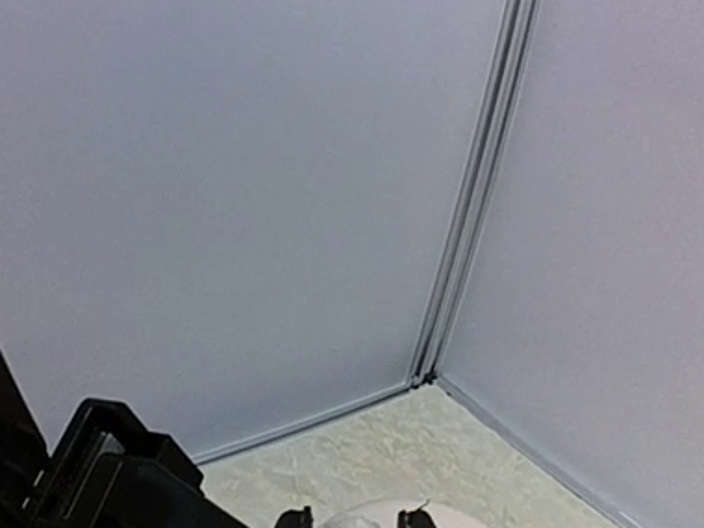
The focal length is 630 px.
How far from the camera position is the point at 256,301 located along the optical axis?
68.8cm

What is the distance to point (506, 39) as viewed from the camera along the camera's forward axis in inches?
29.09

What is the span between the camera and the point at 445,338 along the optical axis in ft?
3.041

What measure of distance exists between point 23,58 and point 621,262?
64.6 cm

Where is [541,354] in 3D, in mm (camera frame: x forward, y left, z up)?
(800, -248, -121)

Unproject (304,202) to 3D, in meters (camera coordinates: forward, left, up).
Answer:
(0.667, 0.050, 0.065)

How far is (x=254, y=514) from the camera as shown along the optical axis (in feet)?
2.076

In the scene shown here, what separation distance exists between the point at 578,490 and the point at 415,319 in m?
0.331

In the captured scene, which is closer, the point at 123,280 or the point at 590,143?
the point at 123,280

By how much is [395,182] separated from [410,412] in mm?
315

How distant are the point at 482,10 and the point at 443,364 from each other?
0.513m

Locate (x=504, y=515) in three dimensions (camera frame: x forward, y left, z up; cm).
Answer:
(69.2, -17.9, -29.8)

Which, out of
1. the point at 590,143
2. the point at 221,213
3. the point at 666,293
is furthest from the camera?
the point at 590,143

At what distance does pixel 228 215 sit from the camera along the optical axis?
0.614 metres

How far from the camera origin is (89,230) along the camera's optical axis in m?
0.523

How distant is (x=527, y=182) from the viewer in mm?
778

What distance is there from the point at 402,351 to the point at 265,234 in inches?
13.59

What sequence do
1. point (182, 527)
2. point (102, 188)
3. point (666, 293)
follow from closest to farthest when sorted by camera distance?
1. point (182, 527)
2. point (102, 188)
3. point (666, 293)

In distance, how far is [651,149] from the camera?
639 mm

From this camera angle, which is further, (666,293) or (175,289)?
(666,293)

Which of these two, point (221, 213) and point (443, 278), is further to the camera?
point (443, 278)

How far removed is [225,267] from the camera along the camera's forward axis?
2.095 ft

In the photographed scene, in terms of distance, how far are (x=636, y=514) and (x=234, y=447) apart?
509 mm
